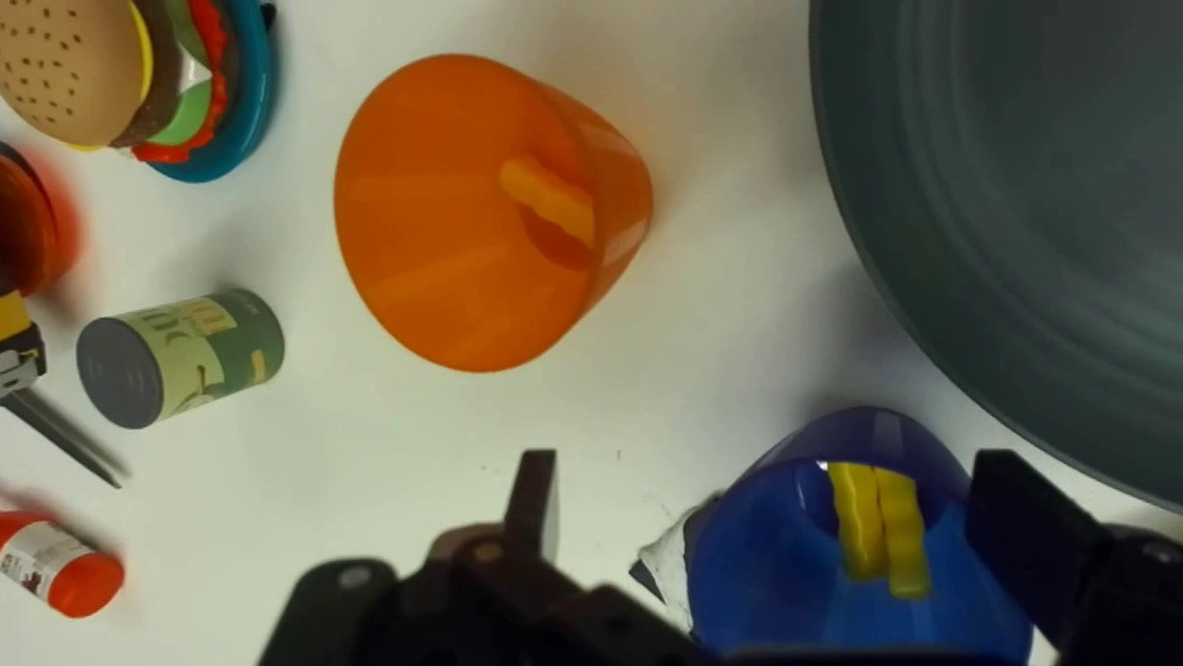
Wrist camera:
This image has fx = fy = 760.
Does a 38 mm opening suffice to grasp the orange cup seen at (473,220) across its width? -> No
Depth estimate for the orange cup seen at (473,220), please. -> 9.9 in
